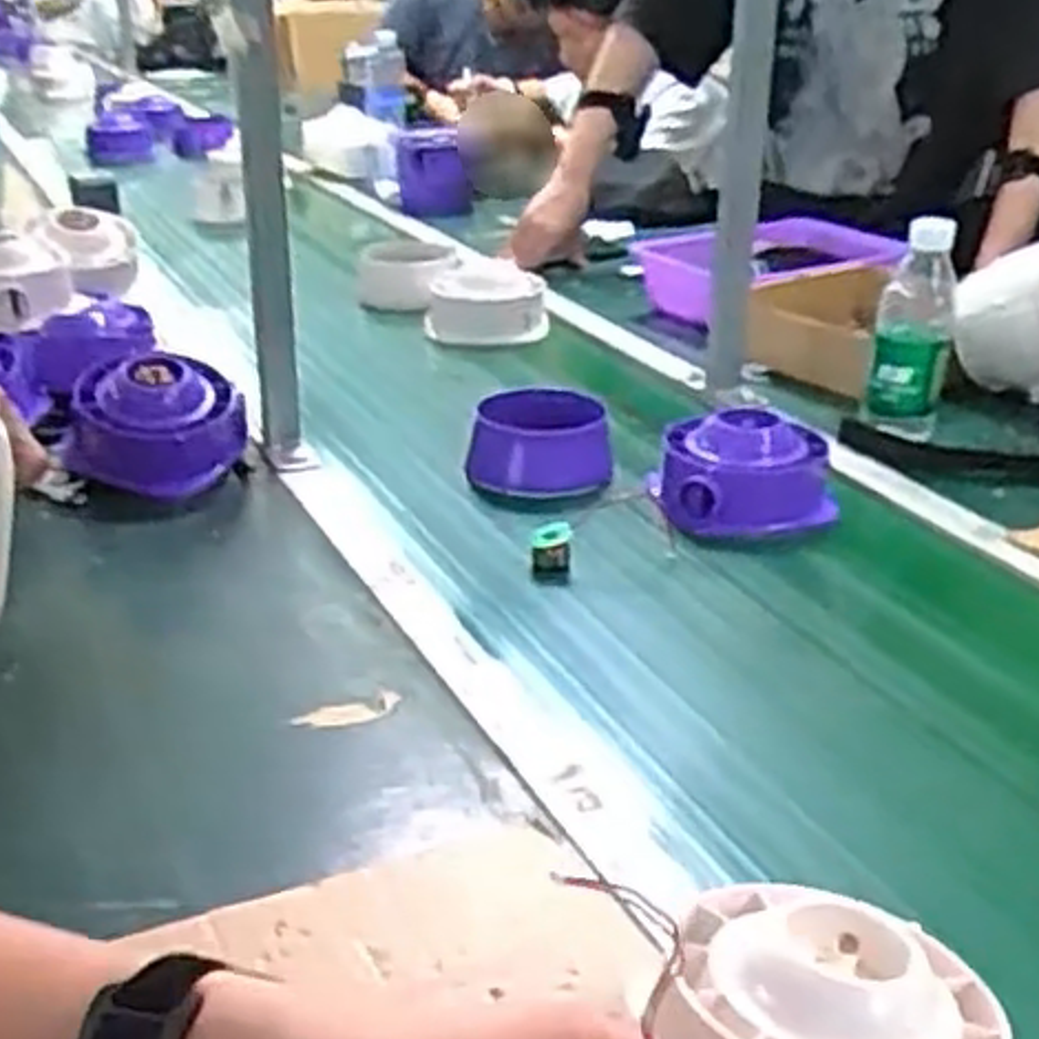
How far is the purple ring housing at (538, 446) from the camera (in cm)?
109.6
